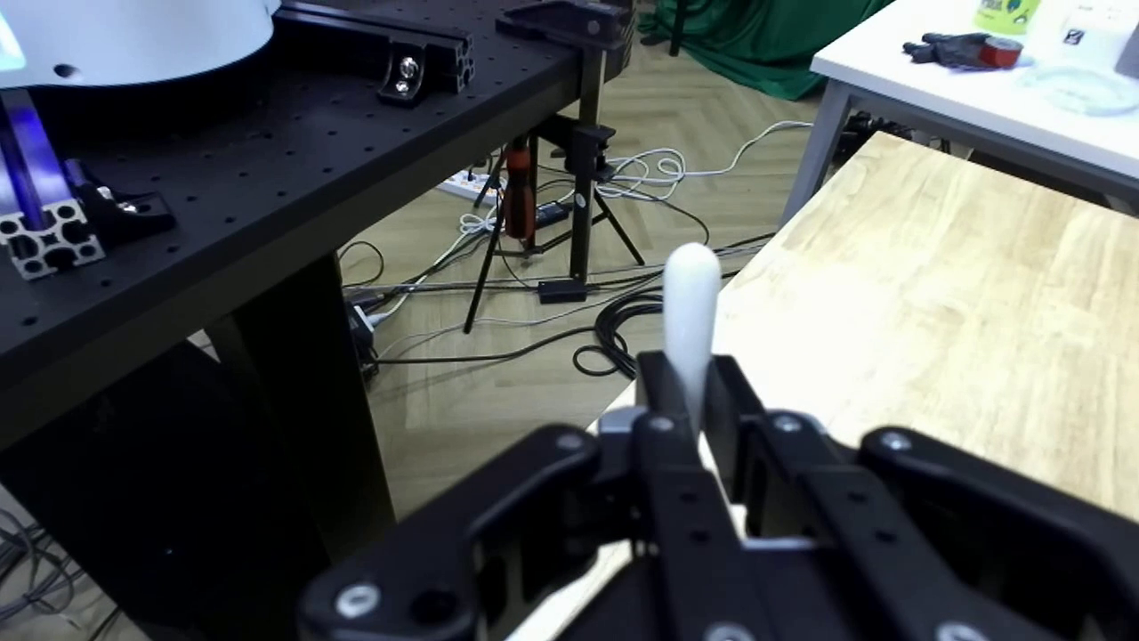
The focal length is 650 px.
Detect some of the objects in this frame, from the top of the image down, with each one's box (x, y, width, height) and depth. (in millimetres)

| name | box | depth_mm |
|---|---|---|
| black glove | [903, 33, 95, 37] | 958 |
| red tape roll | [979, 37, 44, 32] | 945 |
| black tripod | [464, 51, 181, 282] | 533 |
| white power strip | [436, 170, 61, 37] | 1878 |
| black cable | [572, 286, 91, 93] | 1500 |
| black cable | [0, 509, 84, 112] | 1014 |

